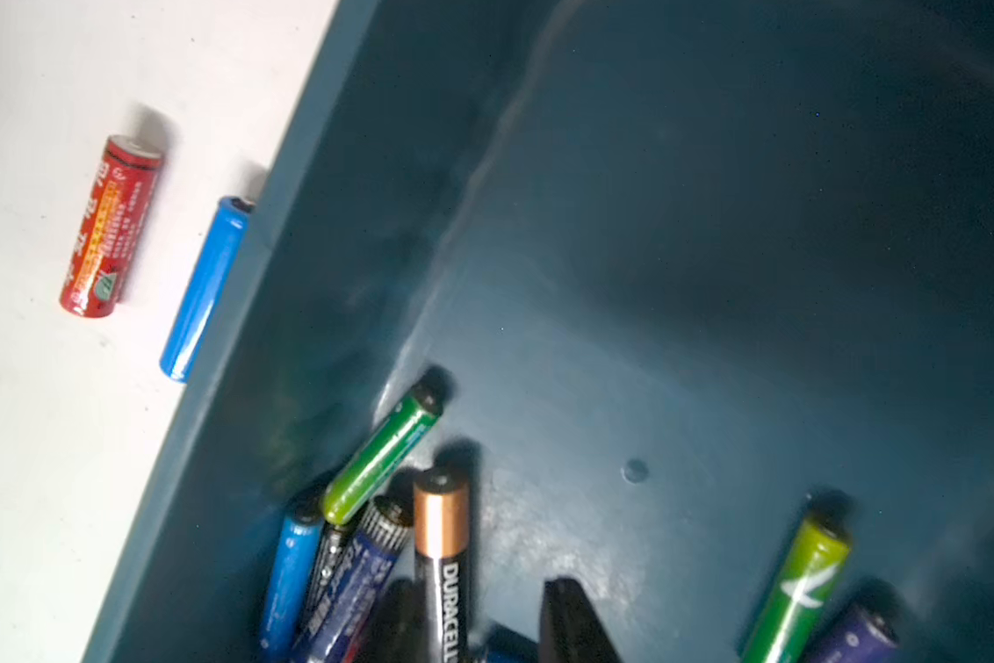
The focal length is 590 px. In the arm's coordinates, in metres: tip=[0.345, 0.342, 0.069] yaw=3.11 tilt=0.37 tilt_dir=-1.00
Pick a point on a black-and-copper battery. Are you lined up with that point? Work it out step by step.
Black-and-copper battery: at (442, 485)
Spot straight below the gripper: (519, 451)
Offset right in the image ≈ -0.019 m
Offset up in the image ≈ -0.008 m
Image right, in the arm's axes = (cos(yaw), sin(yaw)) = (cos(3.11), sin(3.11)) = (-1.000, 0.032)
Image up, in the arm's axes = (-sin(yaw), cos(yaw)) = (-0.032, -1.000)
Move = offset right × image right + offset up × image up = -0.019 × (-1.000, 0.032) + (-0.008) × (-0.032, -1.000) = (0.019, 0.007) m
Goal = tip + move = (0.345, 0.342) + (0.019, 0.007) = (0.364, 0.349) m
Distance to move = √(0.019² + 0.007²) = 0.02025 m
Lined up (within 0.02 m)? 0.02025 ≥ 0.02, so no
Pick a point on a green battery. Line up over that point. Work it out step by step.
Green battery: at (822, 547)
Spot straight below the gripper: (519, 451)
Offset right in the image ≈ 0.068 m
Offset up in the image ≈ -0.012 m
Image right, in the arm's axes = (cos(yaw), sin(yaw)) = (cos(3.11), sin(3.11)) = (-1.000, 0.032)
Image up, in the arm's axes = (-sin(yaw), cos(yaw)) = (-0.032, -1.000)
Move = offset right × image right + offset up × image up = 0.068 × (-1.000, 0.032) + (-0.012) × (-0.032, -1.000) = (-0.068, 0.014) m
Goal = tip + move = (0.345, 0.342) + (-0.068, 0.014) = (0.277, 0.356) m
Distance to move = √((-0.068)² + 0.014²) = 0.069 m
Lined up before the move (within 0.02 m)? 0.069 ≥ 0.02, so no
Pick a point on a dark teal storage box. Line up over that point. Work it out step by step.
Dark teal storage box: at (798, 144)
Spot straight below the gripper: (519, 451)
Offset right in the image ≈ 0.059 m
Offset up in the image ≈ 0.071 m
Image right, in the arm's axes = (cos(yaw), sin(yaw)) = (cos(3.11), sin(3.11)) = (-1.000, 0.032)
Image up, in the arm's axes = (-sin(yaw), cos(yaw)) = (-0.032, -1.000)
Move = offset right × image right + offset up × image up = 0.059 × (-1.000, 0.032) + 0.071 × (-0.032, -1.000) = (-0.061, -0.069) m
Goal = tip + move = (0.345, 0.342) + (-0.061, -0.069) = (0.284, 0.273) m
Distance to move = √((-0.061)² + (-0.069)²) = 0.092 m
Lined up before the move (within 0.02 m)? 0.092 ≥ 0.02, so no
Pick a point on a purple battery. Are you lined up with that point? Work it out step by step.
Purple battery: at (857, 645)
Spot straight below the gripper: (519, 451)
Offset right in the image ≈ 0.079 m
Offset up in the image ≈ -0.034 m
Image right, in the arm's axes = (cos(yaw), sin(yaw)) = (cos(3.11), sin(3.11)) = (-1.000, 0.032)
Image up, in the arm's axes = (-sin(yaw), cos(yaw)) = (-0.032, -1.000)
Move = offset right × image right + offset up × image up = 0.079 × (-1.000, 0.032) + (-0.034) × (-0.032, -1.000) = (-0.078, 0.037) m
Goal = tip + move = (0.345, 0.342) + (-0.078, 0.037) = (0.267, 0.379) m
Distance to move = √((-0.078)² + 0.037²) = 0.086 m
Lined up (within 0.02 m)? 0.086 ≥ 0.02, so no
